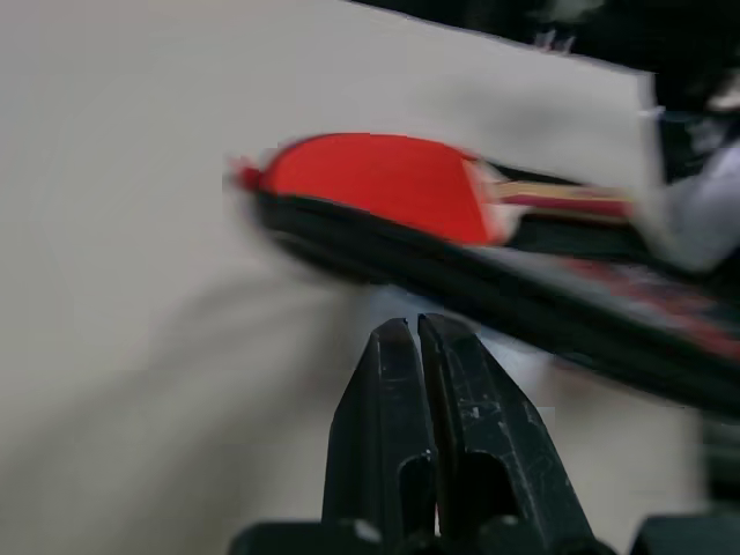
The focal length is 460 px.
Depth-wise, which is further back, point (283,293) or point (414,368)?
Point (283,293).
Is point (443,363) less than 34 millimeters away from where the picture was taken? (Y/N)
N.
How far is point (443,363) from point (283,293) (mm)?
147 millimeters.
